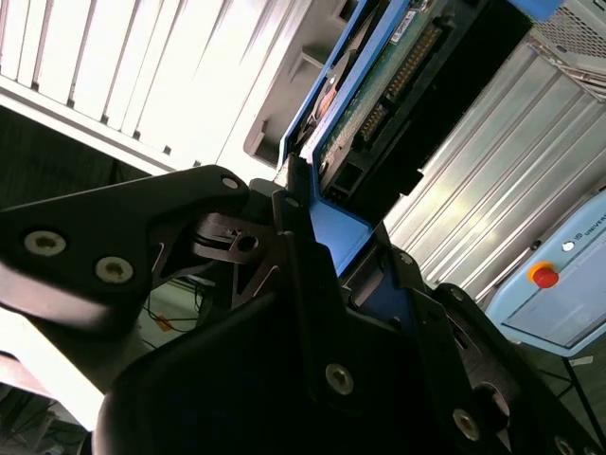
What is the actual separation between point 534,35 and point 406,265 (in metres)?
0.357

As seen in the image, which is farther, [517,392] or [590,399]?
[590,399]

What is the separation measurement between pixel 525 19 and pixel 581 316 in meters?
0.646

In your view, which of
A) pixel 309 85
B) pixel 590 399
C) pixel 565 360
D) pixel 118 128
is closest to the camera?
pixel 309 85

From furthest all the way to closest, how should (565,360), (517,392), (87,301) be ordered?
(565,360) > (517,392) > (87,301)

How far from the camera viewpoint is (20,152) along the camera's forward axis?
4.290 feet

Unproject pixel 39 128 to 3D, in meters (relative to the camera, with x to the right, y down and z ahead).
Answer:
(-0.891, -0.328, 1.258)

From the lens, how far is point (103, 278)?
0.218ft

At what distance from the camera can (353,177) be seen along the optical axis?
5.09 inches

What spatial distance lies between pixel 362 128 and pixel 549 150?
45.9 cm

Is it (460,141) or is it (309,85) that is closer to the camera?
(309,85)

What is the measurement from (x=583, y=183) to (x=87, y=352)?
23.59 inches

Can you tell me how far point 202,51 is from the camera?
1.343 feet

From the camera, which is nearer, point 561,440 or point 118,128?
point 561,440

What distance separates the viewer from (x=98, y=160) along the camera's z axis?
1.315m

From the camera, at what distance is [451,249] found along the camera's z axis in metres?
0.550

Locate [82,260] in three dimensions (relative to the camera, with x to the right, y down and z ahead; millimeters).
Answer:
(-40, 6, 67)

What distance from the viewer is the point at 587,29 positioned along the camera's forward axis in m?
0.270

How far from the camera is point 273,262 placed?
0.321 ft

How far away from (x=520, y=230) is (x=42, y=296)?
590mm

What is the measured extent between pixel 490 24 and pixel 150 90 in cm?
41.2

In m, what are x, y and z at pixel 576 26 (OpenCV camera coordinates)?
(0.203, -0.147, 0.275)

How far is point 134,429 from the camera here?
0.167ft
